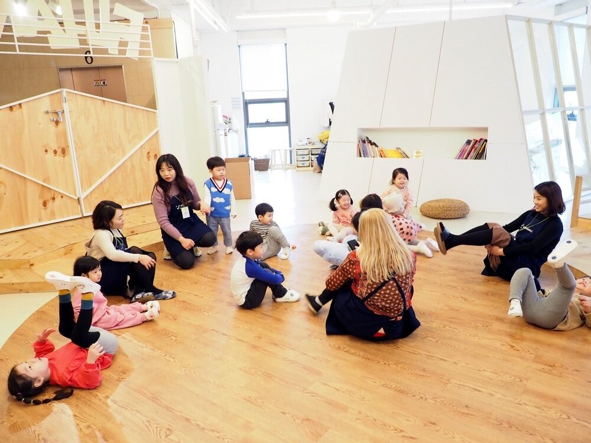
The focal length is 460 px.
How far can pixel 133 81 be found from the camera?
27.0 feet

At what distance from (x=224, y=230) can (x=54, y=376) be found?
2.40 metres

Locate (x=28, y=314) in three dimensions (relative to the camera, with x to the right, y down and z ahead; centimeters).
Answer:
(-208, 72, 356)

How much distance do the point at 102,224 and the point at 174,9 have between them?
7352 mm

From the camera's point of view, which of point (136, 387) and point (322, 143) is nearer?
point (136, 387)

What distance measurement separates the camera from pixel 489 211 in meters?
5.84

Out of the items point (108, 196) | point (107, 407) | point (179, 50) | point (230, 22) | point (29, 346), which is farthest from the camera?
point (230, 22)

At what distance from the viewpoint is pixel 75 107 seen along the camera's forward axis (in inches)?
208

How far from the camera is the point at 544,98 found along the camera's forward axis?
6043mm

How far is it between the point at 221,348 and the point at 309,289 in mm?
1050

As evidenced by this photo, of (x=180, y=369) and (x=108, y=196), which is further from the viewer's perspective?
(x=108, y=196)

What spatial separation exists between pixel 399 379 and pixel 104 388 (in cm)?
160

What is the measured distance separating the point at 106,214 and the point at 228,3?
28.2 feet

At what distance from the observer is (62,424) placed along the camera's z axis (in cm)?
220

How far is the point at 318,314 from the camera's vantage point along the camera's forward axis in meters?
3.27

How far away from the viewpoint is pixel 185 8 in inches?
373

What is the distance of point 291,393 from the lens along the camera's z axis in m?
2.39

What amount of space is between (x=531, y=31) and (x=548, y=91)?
0.84 meters

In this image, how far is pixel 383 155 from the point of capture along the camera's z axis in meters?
6.60

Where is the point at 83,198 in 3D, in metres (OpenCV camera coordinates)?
(-2.53, -0.28, 5.45)

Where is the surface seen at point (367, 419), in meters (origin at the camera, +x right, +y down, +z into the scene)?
(0.35, 0.95, 2.18)

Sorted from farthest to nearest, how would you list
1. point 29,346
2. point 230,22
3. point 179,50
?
point 230,22
point 179,50
point 29,346

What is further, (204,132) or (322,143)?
(322,143)
